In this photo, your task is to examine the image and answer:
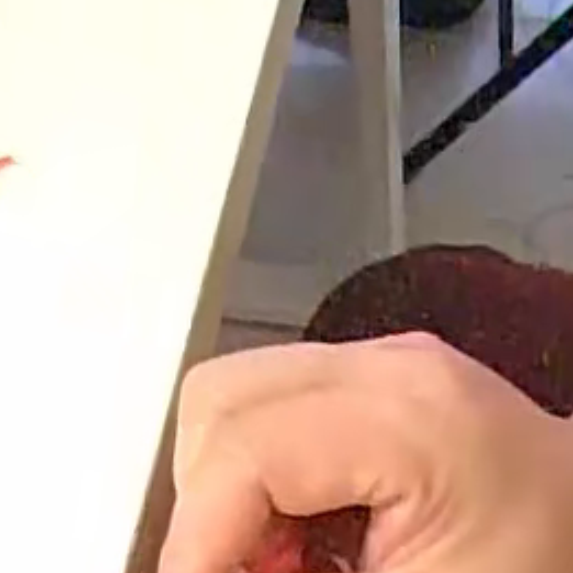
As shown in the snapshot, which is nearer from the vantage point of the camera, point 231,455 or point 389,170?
point 231,455

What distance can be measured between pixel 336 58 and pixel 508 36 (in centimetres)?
43.4

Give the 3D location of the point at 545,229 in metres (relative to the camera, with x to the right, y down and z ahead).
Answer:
(0.250, -0.055, 1.226)

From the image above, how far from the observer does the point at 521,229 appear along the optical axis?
1220 mm

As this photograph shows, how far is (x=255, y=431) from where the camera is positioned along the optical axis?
0.813ft

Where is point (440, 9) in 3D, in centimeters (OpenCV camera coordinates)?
(16.8, -30.2, 138.0)

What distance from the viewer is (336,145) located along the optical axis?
3.721 ft

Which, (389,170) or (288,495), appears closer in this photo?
(288,495)

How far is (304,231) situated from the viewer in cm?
121.3

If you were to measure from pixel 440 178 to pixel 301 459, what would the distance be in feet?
3.188

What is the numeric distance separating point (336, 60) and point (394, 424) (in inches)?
33.04

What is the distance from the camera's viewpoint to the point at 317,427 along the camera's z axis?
0.248m

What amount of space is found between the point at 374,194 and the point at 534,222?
0.538ft

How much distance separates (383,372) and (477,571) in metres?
0.043

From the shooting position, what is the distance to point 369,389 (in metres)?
0.255

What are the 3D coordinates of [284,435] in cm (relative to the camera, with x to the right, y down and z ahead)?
(0.0, 2.8, 24.6)

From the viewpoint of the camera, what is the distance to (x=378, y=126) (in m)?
1.121

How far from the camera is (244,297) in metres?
1.233

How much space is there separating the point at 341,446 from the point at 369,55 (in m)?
0.843

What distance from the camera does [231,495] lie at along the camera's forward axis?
0.796 feet
